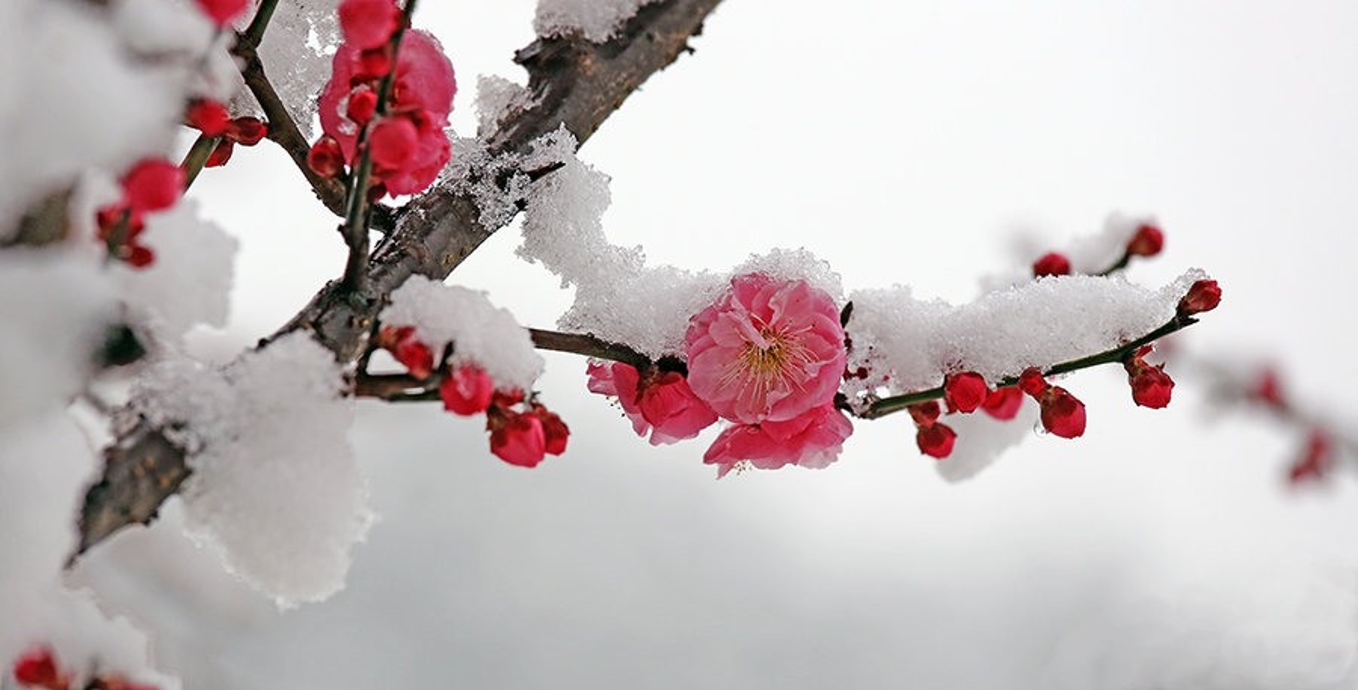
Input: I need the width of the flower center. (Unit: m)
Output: About 0.01 meters
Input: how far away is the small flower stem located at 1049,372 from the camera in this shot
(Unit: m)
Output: About 0.27 meters
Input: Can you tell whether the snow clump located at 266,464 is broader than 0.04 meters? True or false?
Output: False
